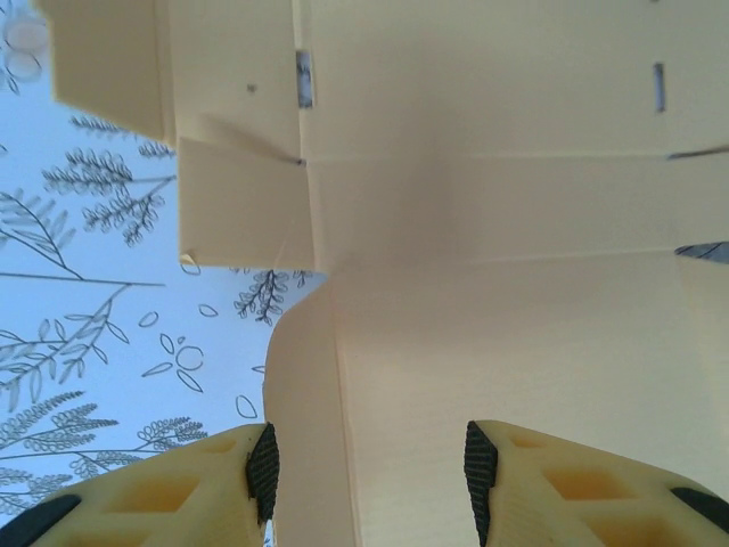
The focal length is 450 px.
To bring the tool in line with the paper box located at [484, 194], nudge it right.
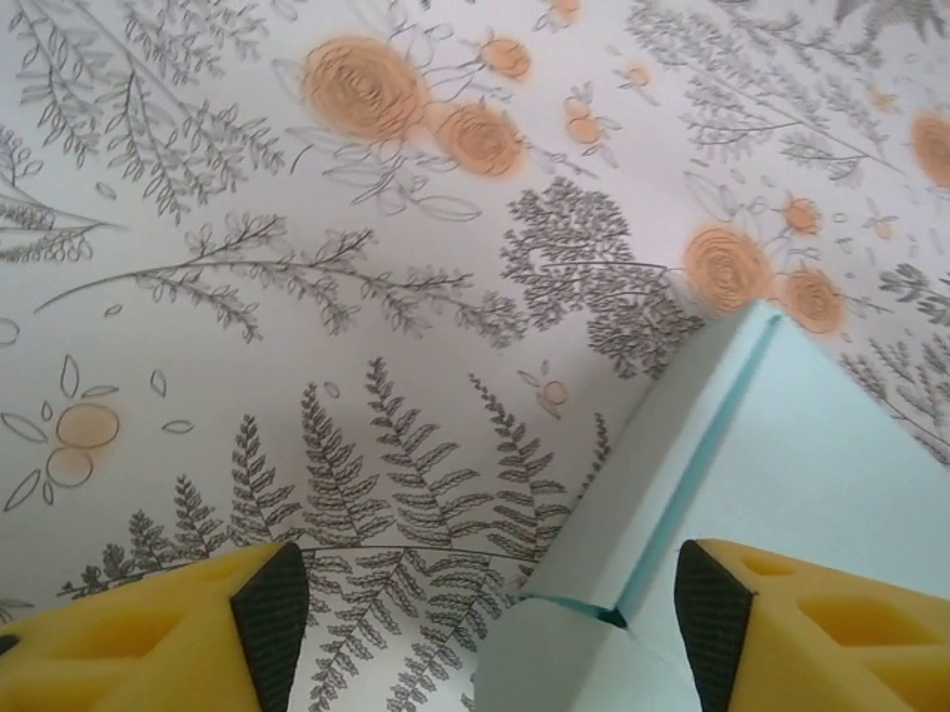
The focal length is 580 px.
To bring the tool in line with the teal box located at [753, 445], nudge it right.
